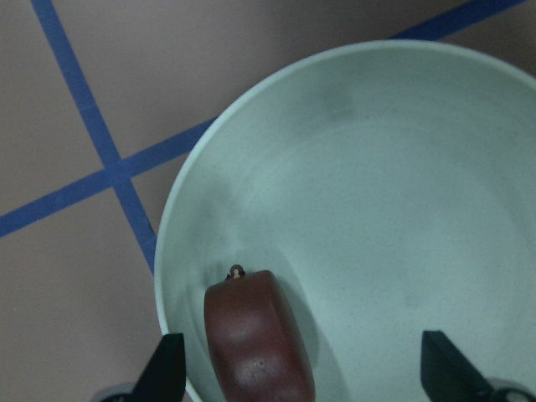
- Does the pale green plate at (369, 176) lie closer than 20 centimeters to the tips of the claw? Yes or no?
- yes
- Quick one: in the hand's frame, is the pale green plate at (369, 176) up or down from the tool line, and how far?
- up: 6.7 centimeters
